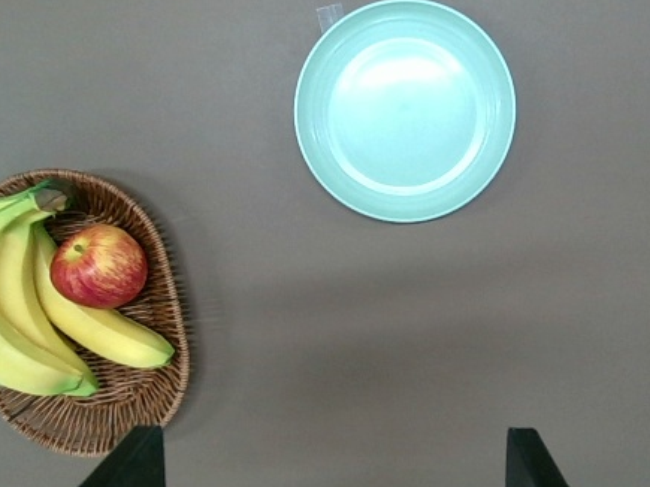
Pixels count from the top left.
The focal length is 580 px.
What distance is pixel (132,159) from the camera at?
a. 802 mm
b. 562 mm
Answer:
b
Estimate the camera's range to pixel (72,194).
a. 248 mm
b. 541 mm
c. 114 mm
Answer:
b
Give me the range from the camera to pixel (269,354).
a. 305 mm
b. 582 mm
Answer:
b
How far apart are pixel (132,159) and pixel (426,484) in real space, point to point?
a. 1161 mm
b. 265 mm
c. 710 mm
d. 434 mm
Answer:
d
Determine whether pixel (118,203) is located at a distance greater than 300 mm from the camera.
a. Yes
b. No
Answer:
a
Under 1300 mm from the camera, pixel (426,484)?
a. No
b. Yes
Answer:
b
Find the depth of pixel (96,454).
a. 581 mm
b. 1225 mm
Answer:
a
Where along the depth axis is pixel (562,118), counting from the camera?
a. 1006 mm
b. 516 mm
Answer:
b
